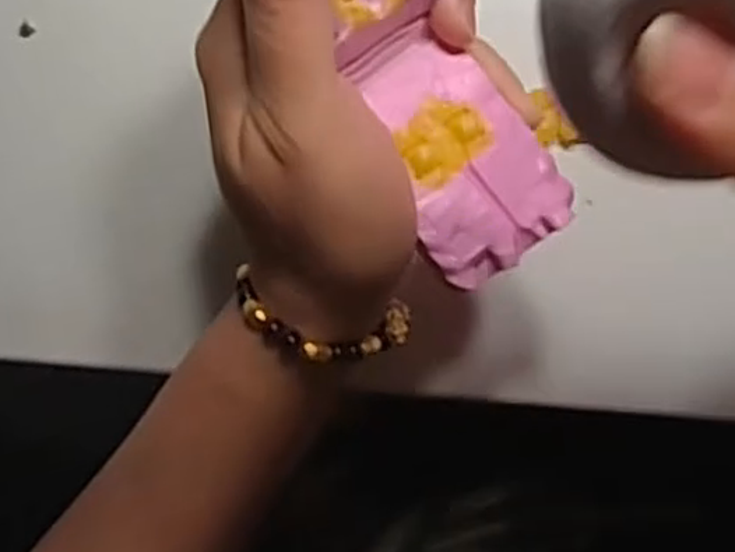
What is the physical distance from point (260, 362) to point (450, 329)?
9.4 centimetres

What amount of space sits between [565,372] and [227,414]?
0.129 meters

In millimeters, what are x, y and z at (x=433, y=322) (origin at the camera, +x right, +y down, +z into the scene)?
(24, 16, 335)

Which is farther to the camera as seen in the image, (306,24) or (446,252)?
(446,252)

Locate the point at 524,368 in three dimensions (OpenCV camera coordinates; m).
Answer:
(0.057, 0.033, 0.334)

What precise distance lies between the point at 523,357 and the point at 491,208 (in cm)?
9.5

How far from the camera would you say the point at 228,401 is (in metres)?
0.267

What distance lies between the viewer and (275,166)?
0.223 meters

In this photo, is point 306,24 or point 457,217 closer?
point 306,24

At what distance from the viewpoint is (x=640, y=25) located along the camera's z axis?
5.05 inches

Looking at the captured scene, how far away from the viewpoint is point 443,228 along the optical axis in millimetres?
253

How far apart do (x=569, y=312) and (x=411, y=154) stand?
0.109 metres

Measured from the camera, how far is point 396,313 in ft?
0.935

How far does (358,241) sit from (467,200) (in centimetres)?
3.8

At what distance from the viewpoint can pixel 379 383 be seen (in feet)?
1.086

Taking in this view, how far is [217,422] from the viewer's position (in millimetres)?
268

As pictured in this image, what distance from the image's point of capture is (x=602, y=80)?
0.135m

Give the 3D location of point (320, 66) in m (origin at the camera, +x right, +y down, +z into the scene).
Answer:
(-0.011, -0.049, 0.215)

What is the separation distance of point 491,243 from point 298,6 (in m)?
0.087

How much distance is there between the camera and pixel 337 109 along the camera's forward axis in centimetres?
22.2
